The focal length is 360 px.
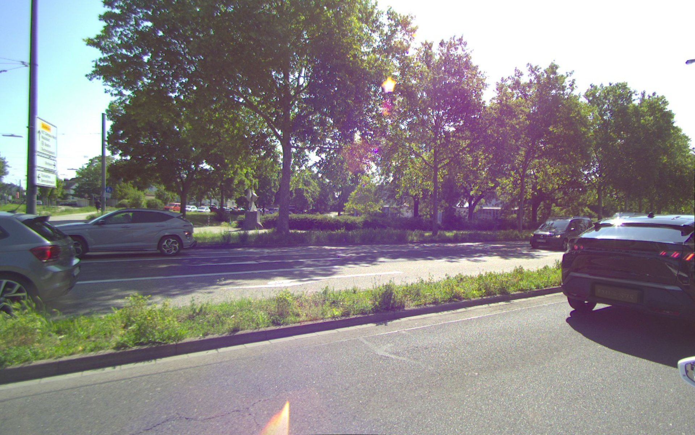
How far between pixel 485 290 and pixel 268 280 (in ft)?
14.6

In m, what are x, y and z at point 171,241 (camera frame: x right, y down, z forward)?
(-6.10, 0.69, 12.14)

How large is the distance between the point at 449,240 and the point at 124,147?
2947cm

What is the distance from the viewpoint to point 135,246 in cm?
1160

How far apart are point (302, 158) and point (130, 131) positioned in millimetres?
16149

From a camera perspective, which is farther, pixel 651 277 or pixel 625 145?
pixel 625 145

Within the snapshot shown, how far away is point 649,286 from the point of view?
12.9 feet

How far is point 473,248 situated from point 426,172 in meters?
14.5

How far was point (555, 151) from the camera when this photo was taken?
90.3 ft

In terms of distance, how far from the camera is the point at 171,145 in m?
30.9

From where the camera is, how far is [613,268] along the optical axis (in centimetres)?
460

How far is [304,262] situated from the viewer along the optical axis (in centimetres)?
1048

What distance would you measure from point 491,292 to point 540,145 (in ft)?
109

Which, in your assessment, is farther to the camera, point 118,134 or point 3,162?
point 3,162

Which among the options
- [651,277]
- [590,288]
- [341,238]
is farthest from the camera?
[341,238]

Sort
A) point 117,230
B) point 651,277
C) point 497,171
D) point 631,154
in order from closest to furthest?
1. point 651,277
2. point 117,230
3. point 497,171
4. point 631,154

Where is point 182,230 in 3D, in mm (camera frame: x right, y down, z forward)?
(-5801, 325, 12322)

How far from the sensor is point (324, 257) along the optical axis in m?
12.0

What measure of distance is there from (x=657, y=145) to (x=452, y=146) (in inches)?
1247

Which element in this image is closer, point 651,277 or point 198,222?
point 651,277

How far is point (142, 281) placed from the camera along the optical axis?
23.7 feet

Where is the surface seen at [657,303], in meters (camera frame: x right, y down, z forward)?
(3.66, 0.95, 4.23)

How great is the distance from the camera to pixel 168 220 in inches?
479
